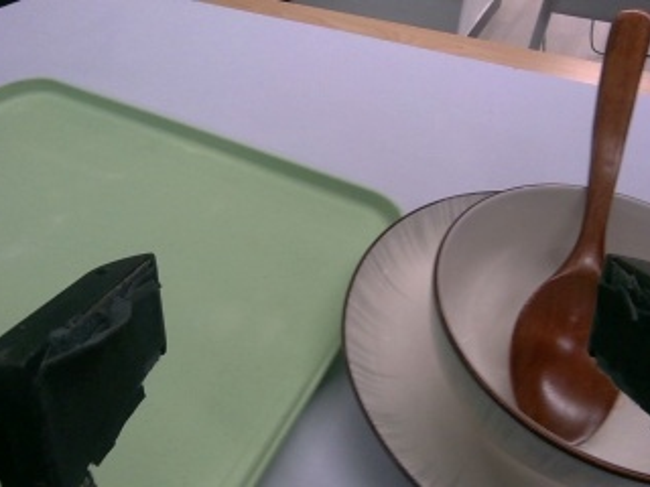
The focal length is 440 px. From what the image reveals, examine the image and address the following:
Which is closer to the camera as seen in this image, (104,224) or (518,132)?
(104,224)

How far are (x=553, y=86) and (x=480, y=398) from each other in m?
0.346

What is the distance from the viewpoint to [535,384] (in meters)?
0.165

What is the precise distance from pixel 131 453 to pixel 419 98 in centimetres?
32.5

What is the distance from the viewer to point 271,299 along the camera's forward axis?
233mm

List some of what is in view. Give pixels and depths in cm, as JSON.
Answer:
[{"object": "bowl", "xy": [486, 264], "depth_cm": 19.1}, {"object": "tray", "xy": [110, 222], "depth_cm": 27.8}, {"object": "spoon", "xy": [588, 252], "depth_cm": 17.2}]

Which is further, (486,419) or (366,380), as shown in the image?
(366,380)

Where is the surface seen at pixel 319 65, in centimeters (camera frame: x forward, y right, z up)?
(42.0, -0.5, 16.9)

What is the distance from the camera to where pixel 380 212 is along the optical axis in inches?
10.67

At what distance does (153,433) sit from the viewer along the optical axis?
188mm

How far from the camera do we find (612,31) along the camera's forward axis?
0.180 meters

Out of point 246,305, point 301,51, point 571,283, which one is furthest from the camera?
point 301,51

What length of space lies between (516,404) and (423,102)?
273 mm

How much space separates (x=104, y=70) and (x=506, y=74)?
0.379m

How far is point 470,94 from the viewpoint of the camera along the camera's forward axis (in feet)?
1.226

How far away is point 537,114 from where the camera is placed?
1.143 feet

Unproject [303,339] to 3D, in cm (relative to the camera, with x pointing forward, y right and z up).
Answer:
(21.6, -1.0, -4.7)

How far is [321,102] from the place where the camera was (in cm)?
37.2
